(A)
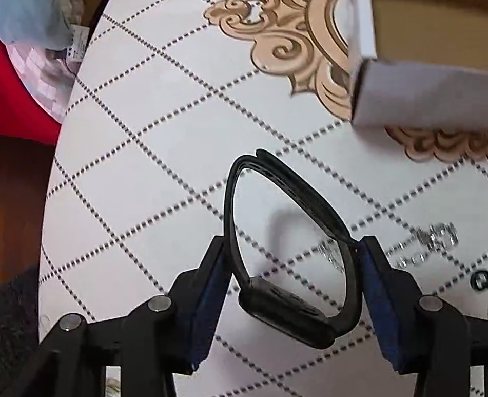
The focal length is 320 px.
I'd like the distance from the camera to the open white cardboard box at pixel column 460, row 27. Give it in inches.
6.3
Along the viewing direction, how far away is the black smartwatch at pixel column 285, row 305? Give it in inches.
4.2
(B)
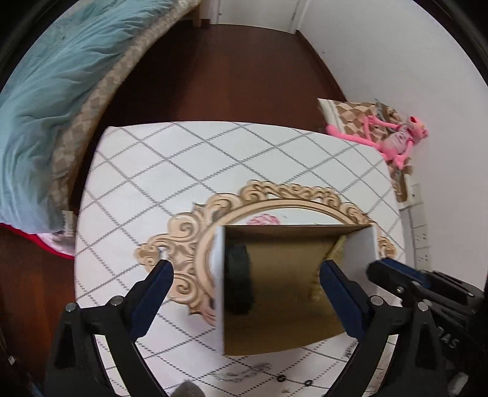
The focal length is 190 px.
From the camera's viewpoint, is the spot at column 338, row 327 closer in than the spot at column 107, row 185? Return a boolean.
True
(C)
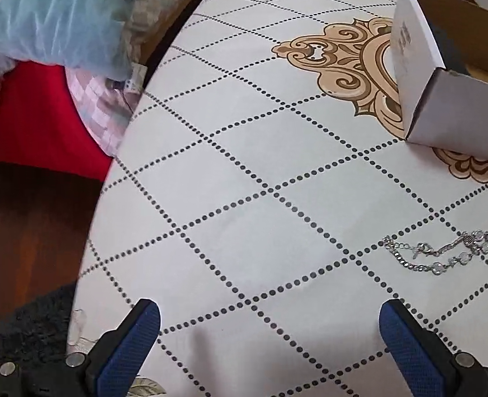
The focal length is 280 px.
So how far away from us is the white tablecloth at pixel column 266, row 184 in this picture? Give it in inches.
6.6
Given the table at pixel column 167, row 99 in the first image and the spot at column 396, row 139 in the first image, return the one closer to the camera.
spot at column 396, row 139 in the first image
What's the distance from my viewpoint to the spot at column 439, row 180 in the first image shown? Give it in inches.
6.0
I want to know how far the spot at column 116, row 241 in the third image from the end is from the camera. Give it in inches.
7.4
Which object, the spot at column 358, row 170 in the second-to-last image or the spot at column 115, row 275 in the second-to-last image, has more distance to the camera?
spot at column 358, row 170 in the second-to-last image
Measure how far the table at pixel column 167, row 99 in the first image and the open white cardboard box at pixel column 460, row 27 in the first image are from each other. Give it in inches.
8.5
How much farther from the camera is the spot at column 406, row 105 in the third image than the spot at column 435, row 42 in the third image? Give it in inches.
2.1
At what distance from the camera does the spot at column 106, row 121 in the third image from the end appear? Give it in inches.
8.1
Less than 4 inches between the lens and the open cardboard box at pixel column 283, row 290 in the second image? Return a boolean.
False
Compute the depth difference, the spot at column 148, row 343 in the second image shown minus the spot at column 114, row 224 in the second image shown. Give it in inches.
-1.5
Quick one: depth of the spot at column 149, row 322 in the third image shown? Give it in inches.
4.0
